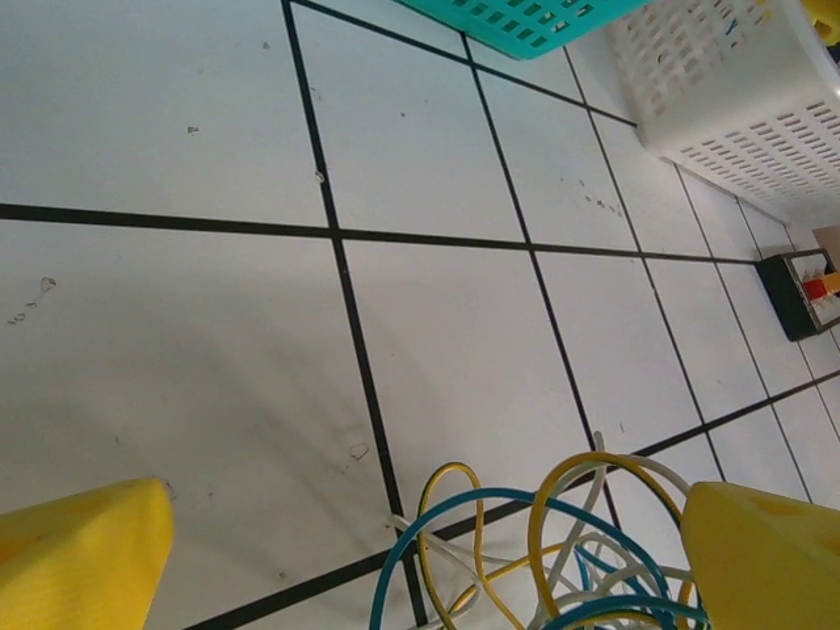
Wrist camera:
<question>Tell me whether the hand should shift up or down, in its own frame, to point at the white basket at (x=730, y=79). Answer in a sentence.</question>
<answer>Move the gripper up.</answer>
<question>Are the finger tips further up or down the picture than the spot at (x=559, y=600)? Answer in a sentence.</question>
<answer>The finger tips are further up in the picture.</answer>
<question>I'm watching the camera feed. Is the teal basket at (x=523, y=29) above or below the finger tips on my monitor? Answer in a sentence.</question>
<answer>The teal basket at (x=523, y=29) appears above the finger tips in the picture.</answer>
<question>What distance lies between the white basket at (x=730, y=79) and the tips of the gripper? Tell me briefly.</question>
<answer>31.1 centimetres.</answer>
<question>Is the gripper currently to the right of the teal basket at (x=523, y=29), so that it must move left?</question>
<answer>nope</answer>
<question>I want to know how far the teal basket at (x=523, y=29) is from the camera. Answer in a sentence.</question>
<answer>I'd say 25.4 centimetres.</answer>
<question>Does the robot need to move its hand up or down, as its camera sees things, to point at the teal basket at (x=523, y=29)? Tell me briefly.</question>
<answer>Up, in the image.</answer>
